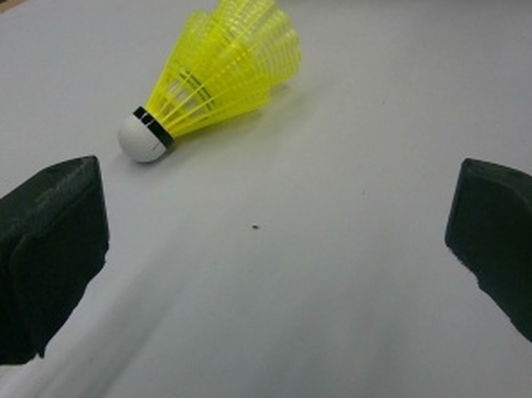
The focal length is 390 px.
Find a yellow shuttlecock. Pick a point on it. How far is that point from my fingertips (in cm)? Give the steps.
Where the fingertips would meet: pixel (285, 197), depth ≈ 11.2 cm
Yellow shuttlecock: pixel (235, 54), depth ≈ 20.8 cm
Forward = object depth - fingertip depth = 20.8 - 11.2 = 9.6 cm
Right of the fingertips ≈ -1.8 cm
Down from the fingertips ≈ -7.5 cm
Straight-line distance = sqrt(forward^2 + right^2 + down^2) = sqrt(9.6^2 + (-1.8)^2 + (-7.5)^2) = 12.3 cm
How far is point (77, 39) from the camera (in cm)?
34.0
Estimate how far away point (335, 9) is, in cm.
32.4
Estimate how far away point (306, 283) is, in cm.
15.6
